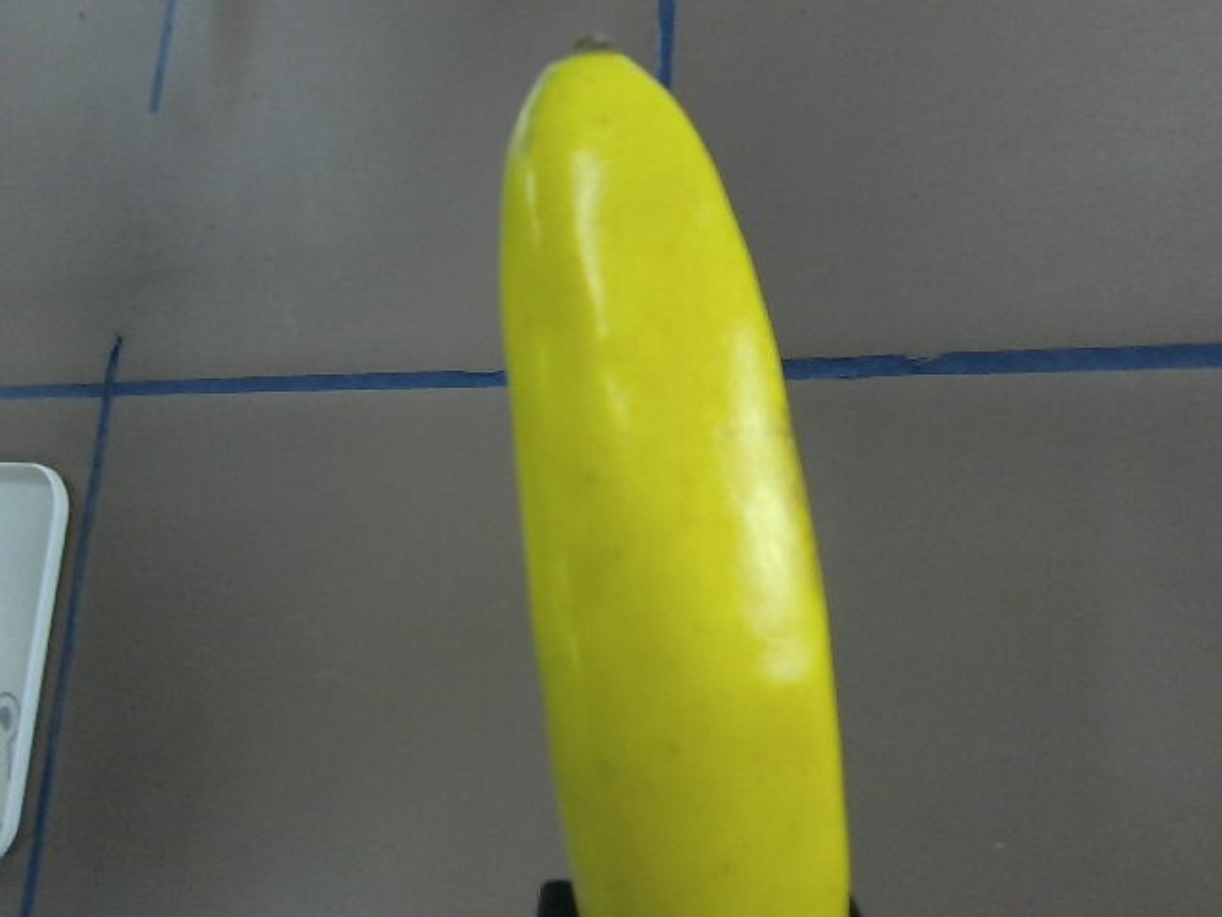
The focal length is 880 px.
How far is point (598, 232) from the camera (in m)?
0.121
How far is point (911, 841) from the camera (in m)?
0.369
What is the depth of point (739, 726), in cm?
10.8
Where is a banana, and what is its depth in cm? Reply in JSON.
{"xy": [676, 587], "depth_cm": 10.9}
